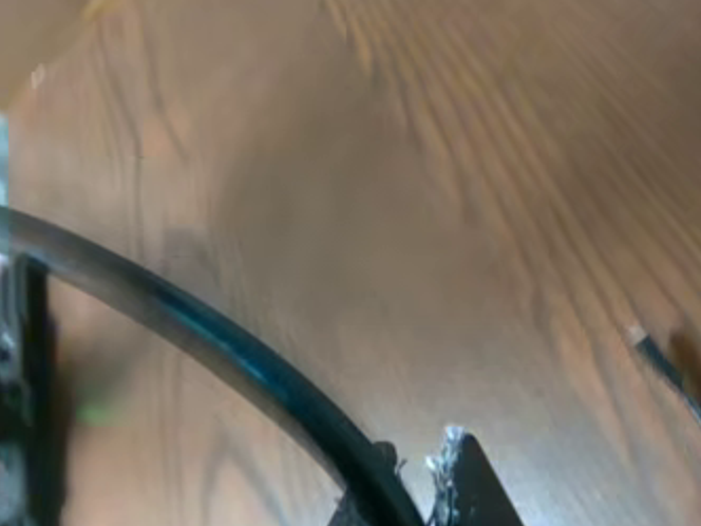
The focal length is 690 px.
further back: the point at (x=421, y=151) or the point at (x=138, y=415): The point at (x=138, y=415).
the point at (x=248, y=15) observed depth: 68.1cm.
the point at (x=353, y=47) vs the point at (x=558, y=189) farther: The point at (x=353, y=47).
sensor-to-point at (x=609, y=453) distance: 30.4cm.
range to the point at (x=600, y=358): 32.5cm.
